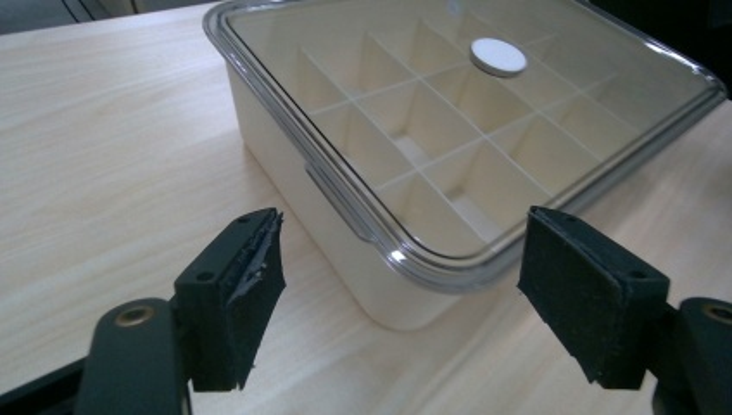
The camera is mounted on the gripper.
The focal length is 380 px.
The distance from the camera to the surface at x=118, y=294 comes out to 0.188 m.
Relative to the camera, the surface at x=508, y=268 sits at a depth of 0.138 m.
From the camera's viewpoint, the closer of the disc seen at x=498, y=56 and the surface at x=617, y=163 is the surface at x=617, y=163.
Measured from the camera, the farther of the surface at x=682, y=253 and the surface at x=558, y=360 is the surface at x=682, y=253.
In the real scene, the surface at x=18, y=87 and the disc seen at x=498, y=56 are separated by 0.320 m, point to point.
